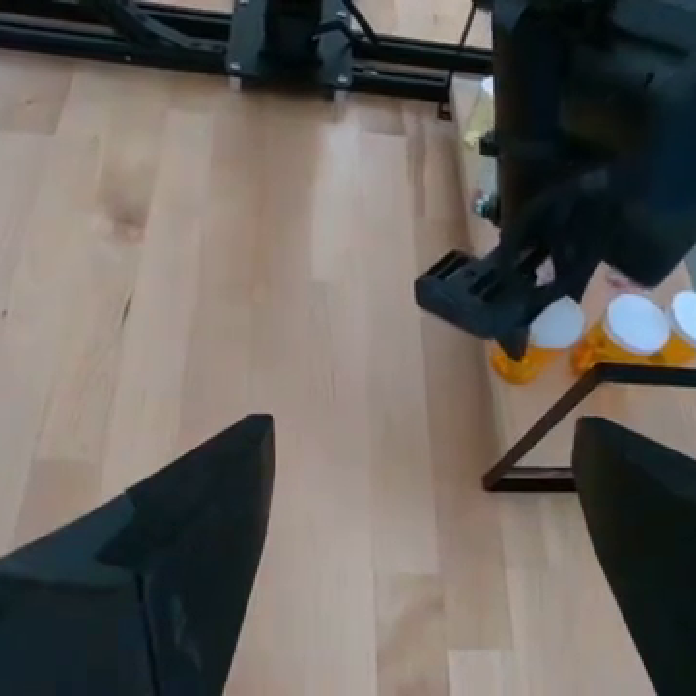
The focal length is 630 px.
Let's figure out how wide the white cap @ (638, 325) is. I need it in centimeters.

4.5 centimeters

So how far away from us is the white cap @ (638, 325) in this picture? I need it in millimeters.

429 millimeters

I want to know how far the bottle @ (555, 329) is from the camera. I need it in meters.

0.410 meters

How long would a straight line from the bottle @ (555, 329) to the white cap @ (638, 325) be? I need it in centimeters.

6.6 centimeters

